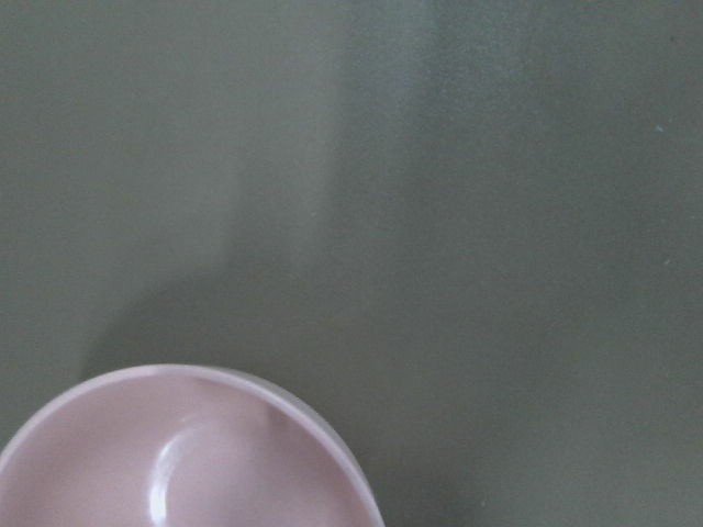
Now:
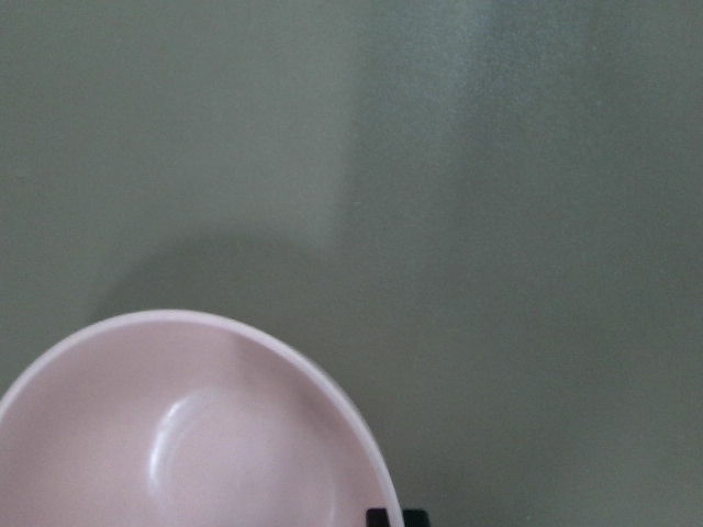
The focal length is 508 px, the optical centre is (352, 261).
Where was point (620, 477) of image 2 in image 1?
[567, 462]
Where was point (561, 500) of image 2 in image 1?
[513, 485]
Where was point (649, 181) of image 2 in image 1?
[585, 184]
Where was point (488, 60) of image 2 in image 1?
[431, 75]
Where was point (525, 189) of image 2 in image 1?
[470, 195]
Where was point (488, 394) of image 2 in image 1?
[442, 389]
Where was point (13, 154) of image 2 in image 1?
out of view
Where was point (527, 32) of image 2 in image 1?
[467, 48]
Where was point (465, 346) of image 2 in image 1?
[419, 344]
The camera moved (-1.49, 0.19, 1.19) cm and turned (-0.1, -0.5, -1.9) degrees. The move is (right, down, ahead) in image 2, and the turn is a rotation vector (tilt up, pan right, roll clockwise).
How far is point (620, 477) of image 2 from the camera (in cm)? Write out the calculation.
In image 1: (567, 462)
Lens distortion: small
Corrected for the turn = (567, 462) rotated by (0.1, 0.5, 1.9) degrees = (565, 469)
Shift in x = 565 - 620 = -55 px
Pixels from centre = 565 - 352 = 213 px
Depth = (focal length · move right - pixels from centre · move ahead) / shift = (508 · (-1.49) - 213 · 1.19) / (-55) = (-756.92 - 253.47) / (-55) = -1010.39 / (-55) = 18.4 cm
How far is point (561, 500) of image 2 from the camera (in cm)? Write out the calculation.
In image 1: (513, 485)
Lens distortion: small
Corrected for the turn = (513, 485) rotated by (0.1, 0.5, 1.9) degrees = (510, 490)
Shift in x = 510 - 561 = -51 px
Pixels from centre = 510 - 352 = 158 px
Depth = (focal length · move right - pixels from centre · move ahead) / shift = (508 · (-1.49) - 158 · 1.19) / (-51) = (-756.92 - 188.02) / (-51) = -944.94 / (-51) = 18.5 cm
